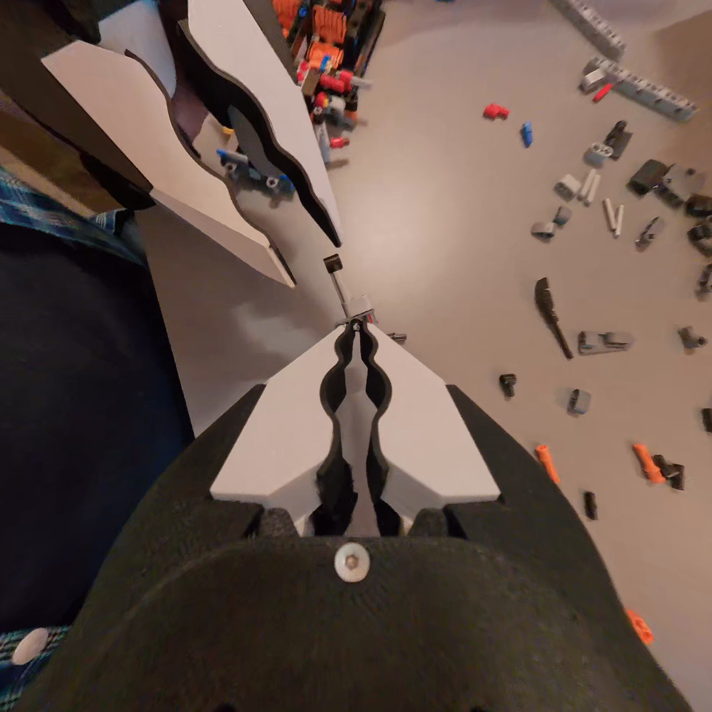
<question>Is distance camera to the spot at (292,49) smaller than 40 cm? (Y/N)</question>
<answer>Y</answer>
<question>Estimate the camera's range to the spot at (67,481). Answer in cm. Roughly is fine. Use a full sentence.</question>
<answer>Seen from the camera, the spot at (67,481) lies at a depth of 15 cm.</answer>
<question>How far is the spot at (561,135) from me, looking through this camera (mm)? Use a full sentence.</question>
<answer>The camera sees the spot at (561,135) at a depth of 230 mm.</answer>
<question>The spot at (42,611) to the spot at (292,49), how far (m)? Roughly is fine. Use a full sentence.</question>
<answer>As the crow flies, the spot at (42,611) to the spot at (292,49) is 0.35 m.</answer>
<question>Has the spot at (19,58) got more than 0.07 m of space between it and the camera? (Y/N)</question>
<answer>Y</answer>
